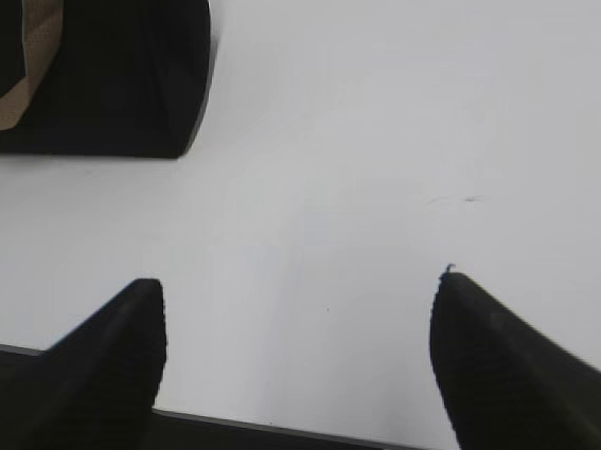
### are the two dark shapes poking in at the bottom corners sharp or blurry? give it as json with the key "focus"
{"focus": "blurry"}

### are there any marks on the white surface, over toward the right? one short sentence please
yes, there are a couple of small, faint dark scuffs on it.

### How far back from the lens is the surface at [363, 215] in cm? Number only.
37.8

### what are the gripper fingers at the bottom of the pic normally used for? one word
grasping

